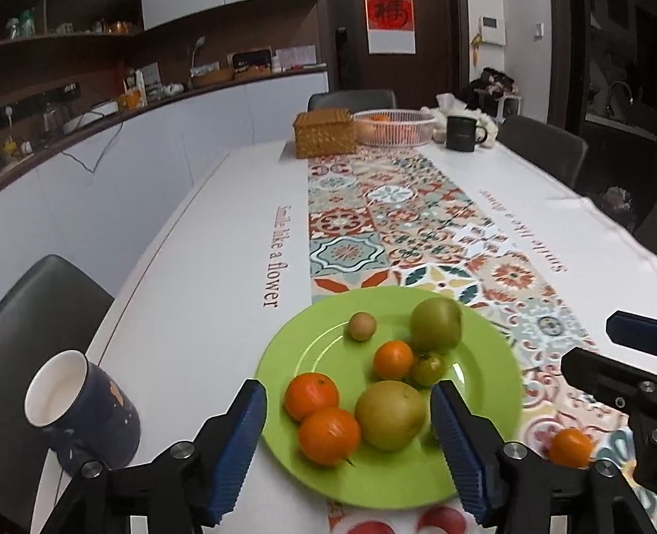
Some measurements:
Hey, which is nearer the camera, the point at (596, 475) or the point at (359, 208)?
point at (596, 475)
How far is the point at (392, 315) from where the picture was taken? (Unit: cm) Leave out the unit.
32.1
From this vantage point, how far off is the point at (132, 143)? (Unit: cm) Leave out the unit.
122.3
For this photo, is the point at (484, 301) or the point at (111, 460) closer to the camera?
point at (111, 460)
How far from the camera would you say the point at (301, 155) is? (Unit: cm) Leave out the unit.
86.0
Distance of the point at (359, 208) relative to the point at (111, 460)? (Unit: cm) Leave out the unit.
50.9
